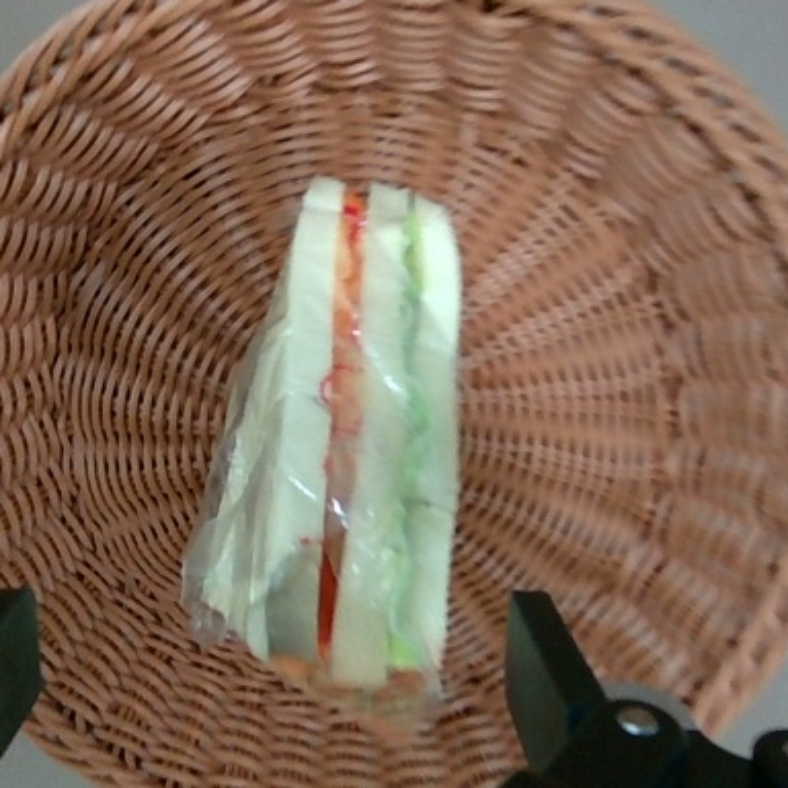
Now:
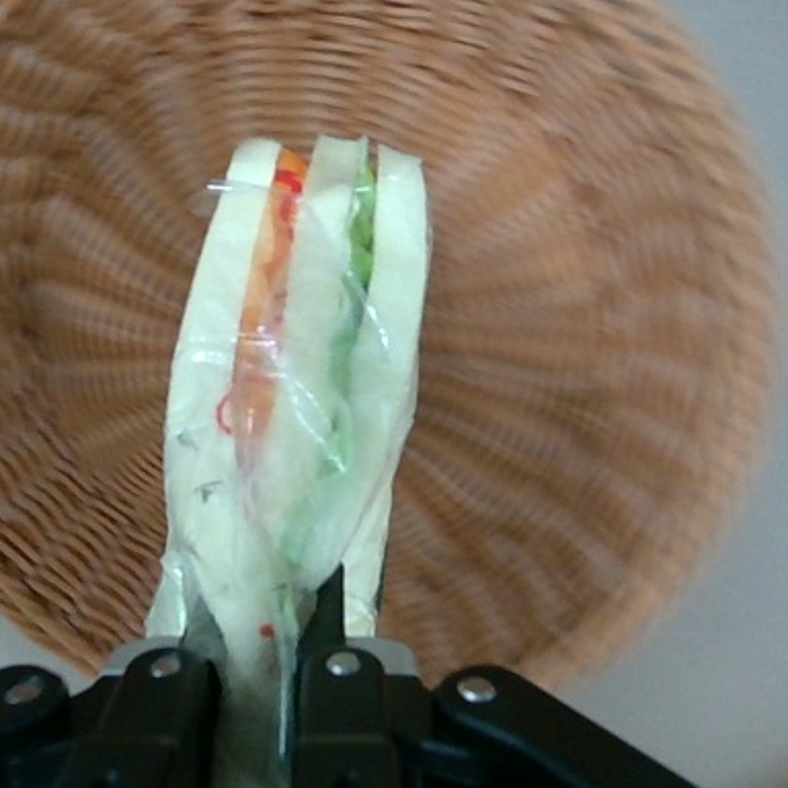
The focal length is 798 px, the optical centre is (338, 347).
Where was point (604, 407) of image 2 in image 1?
[670, 497]
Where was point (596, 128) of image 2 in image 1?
[671, 215]
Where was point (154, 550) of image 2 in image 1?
[182, 649]
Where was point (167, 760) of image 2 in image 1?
on the gripper
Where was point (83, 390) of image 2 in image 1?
[112, 473]
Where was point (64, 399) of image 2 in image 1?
[91, 482]
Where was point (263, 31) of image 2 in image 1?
[329, 106]
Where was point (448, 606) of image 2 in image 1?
[502, 708]
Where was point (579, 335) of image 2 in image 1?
[642, 422]
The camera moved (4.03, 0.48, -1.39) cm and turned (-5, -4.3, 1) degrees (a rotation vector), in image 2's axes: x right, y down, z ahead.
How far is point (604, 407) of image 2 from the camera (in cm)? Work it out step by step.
In image 1: (670, 497)
Lens distortion: small
With the camera's turn undone = (670, 497) rotated by (5, 4.3, -1) degrees = (740, 423)
Shift in x = 740 - 604 = 136 px
Pixels from centre = 740 - 338 = 402 px
Depth = (focal length × move right - pixels from centre × move ahead) / shift = (798 × 4.03 - 402 × (-1.39)) / 136 = (3215.94 - (-558.78)) / 136 = 3774.72 / 136 = 27.8 cm
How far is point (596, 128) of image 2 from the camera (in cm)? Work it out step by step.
In image 1: (671, 215)
Lens distortion: small
With the camera's turn undone = (671, 215) rotated by (5, 4.3, -1) degrees = (748, 129)
Shift in x = 748 - 596 = 152 px
Pixels from centre = 748 - 338 = 410 px
Depth = (focal length × move right - pixels from centre × move ahead) / shift = (798 × 4.03 - 410 × (-1.39)) / 152 = (3215.94 - (-569.9)) / 152 = 3785.84 / 152 = 24.9 cm
